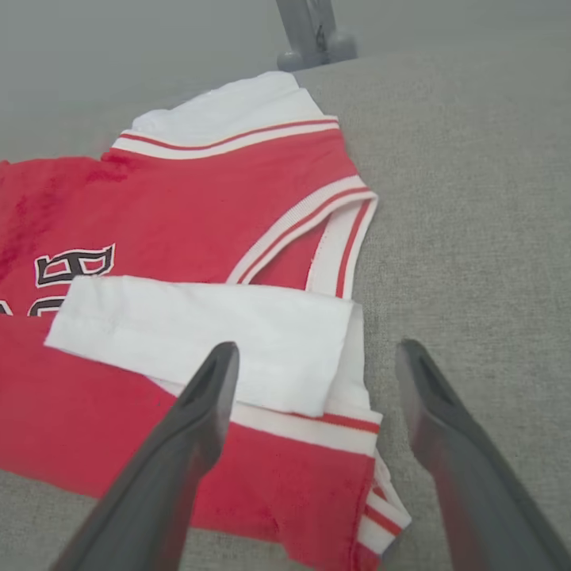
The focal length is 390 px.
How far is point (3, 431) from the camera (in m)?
0.187
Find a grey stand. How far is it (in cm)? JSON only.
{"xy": [321, 44], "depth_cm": 57.0}
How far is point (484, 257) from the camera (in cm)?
18.0
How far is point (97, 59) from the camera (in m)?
0.587
